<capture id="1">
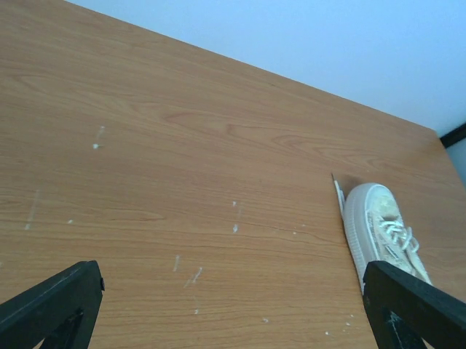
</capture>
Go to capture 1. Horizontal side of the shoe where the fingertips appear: left
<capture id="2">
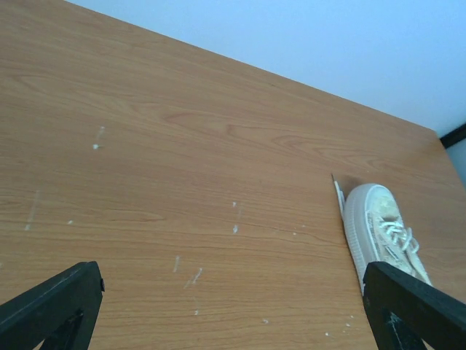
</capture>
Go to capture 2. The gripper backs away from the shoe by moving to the left.
